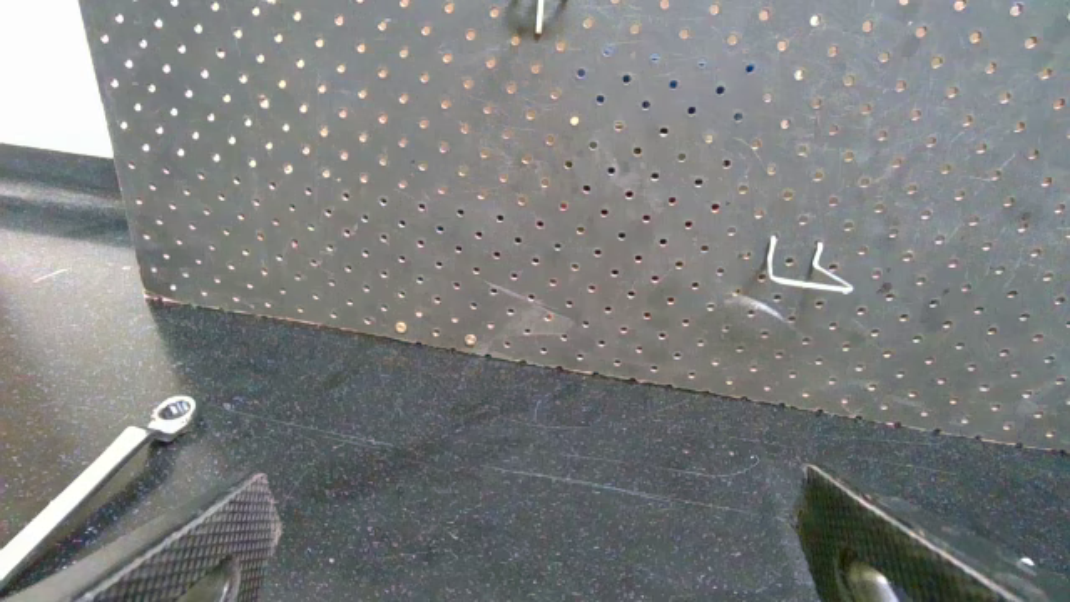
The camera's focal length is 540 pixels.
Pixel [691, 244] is 0.10 metres above the table.
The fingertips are 0.15 metres off the table.
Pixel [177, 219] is 0.07 metres above the table.
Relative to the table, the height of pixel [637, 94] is 0.19 metres.
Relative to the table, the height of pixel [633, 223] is 0.11 metres.
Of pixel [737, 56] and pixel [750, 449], pixel [750, 449] is lower.
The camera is 0.23 metres above the table.
